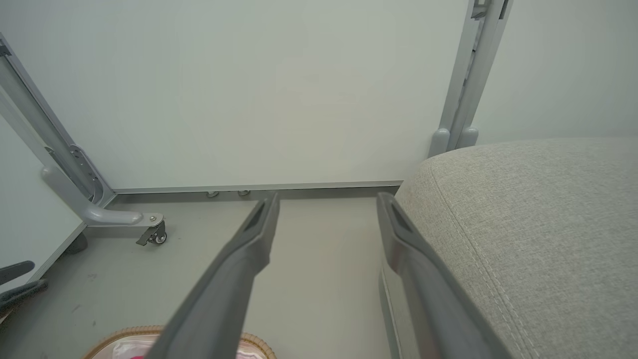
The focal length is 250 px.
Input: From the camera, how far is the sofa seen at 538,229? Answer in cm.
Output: approximately 20.9 centimeters
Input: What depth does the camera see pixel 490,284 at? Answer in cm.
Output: approximately 19.8 centimeters
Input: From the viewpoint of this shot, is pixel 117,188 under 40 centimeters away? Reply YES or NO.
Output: NO
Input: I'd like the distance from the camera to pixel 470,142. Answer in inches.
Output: approximately 23.5 inches
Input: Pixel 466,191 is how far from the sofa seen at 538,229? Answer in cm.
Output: approximately 7.3 centimeters
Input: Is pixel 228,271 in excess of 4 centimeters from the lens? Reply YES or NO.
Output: YES
